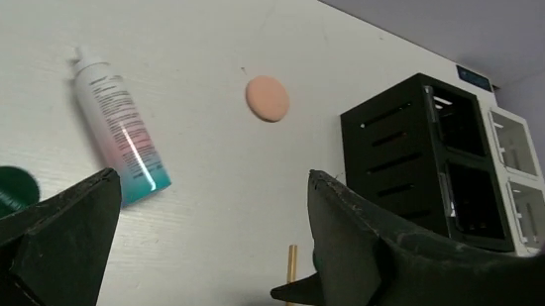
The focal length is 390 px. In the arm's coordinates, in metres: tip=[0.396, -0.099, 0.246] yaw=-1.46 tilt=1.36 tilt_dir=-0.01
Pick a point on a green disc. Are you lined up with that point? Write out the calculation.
Green disc: pixel (3, 190)
Spot straight below the gripper: (89, 255)
Offset right in the picture ~ -0.077 m
Offset up in the picture ~ 0.044 m
Picture right, in the arm's axes = (cos(yaw), sin(yaw)) = (cos(-1.46), sin(-1.46)) = (0.111, -0.994)
Picture up, in the arm's axes = (-sin(yaw), cos(yaw)) = (0.994, 0.111)
Move = offset right * picture right + offset up * picture up = -0.077 * (0.111, -0.994) + 0.044 * (0.994, 0.111) = (0.035, 0.081) m
New position = tip + move = (0.396, -0.099) + (0.035, 0.081) = (0.431, -0.018) m
Distance to move = sqrt(0.035**2 + 0.081**2) = 0.088 m
Lined up (within 0.02 m)? 0.088 >= 0.02, so no
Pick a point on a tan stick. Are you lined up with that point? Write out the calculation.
Tan stick: pixel (294, 247)
Spot straight below the gripper: (89, 255)
Offset right in the picture ~ 0.217 m
Offset up in the picture ~ 0.025 m
Picture right, in the arm's axes = (cos(yaw), sin(yaw)) = (cos(-1.46), sin(-1.46)) = (0.111, -0.994)
Picture up, in the arm's axes = (-sin(yaw), cos(yaw)) = (0.994, 0.111)
Move = offset right * picture right + offset up * picture up = 0.217 * (0.111, -0.994) + 0.025 * (0.994, 0.111) = (0.049, -0.213) m
New position = tip + move = (0.396, -0.099) + (0.049, -0.213) = (0.445, -0.312) m
Distance to move = sqrt(0.049**2 + (-0.213)**2) = 0.219 m
Lined up (within 0.02 m)? 0.219 >= 0.02, so no
